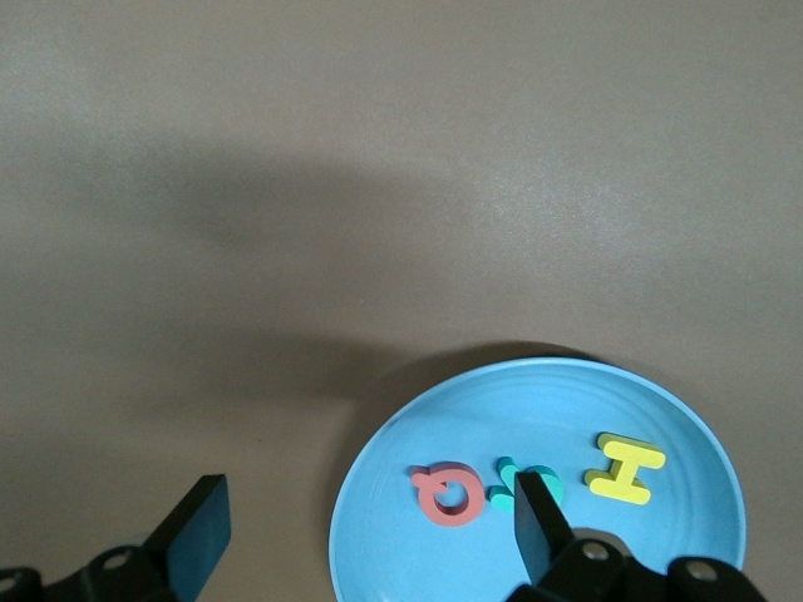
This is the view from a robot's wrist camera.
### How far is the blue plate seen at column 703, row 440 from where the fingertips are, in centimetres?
Estimated at 15.7cm.

